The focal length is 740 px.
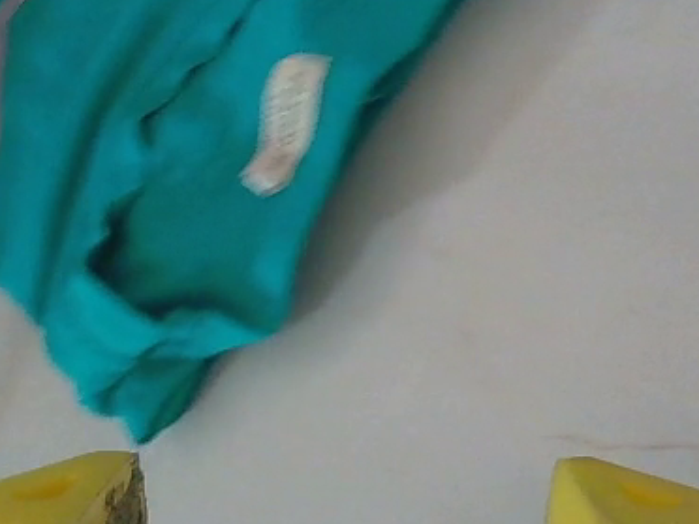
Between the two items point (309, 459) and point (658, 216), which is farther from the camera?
point (309, 459)

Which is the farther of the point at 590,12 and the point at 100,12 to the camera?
the point at 100,12

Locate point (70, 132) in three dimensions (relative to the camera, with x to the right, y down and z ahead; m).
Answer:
(-0.102, -0.047, 0.266)

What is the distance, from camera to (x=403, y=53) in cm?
21.4

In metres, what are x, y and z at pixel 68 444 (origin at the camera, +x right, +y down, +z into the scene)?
(-0.099, 0.064, 0.260)

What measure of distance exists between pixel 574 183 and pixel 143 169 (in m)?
0.135

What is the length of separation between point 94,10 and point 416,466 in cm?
19.9

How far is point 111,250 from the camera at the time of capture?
0.779ft

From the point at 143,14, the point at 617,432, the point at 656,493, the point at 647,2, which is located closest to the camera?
the point at 656,493

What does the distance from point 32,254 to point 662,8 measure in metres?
0.229

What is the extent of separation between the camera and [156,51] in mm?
256

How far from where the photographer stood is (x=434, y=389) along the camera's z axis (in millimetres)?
215

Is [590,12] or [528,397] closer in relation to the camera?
[528,397]

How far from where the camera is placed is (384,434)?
0.713 feet

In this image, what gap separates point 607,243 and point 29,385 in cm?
20.9

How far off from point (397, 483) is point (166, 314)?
82 millimetres

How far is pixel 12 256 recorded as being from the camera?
0.277 m

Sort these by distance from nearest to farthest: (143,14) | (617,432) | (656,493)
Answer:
(656,493)
(617,432)
(143,14)

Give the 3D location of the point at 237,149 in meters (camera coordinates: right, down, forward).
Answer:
(-0.034, -0.035, 0.225)

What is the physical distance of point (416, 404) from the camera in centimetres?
21.6

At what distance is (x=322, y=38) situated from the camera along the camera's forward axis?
0.700 ft

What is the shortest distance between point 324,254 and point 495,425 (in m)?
0.075

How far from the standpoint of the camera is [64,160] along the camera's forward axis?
265 millimetres
